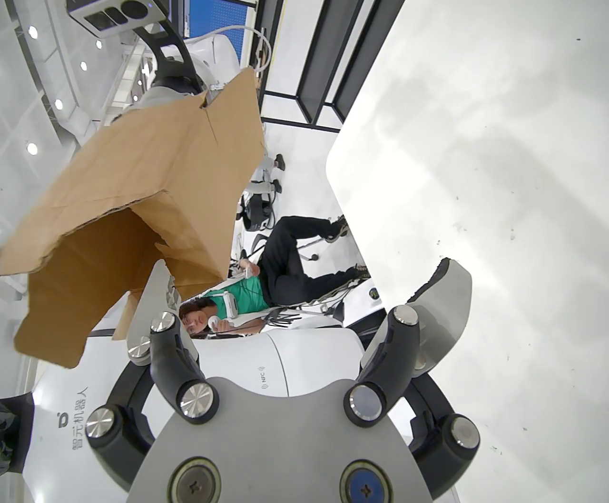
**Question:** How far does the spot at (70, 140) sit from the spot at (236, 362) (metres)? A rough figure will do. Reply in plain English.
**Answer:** I'd say 5.53m.

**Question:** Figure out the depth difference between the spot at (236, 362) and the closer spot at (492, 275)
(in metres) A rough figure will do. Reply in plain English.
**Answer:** Around 0.16m, I think.

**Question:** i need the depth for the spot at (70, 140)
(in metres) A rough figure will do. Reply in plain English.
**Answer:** About 3.85m.

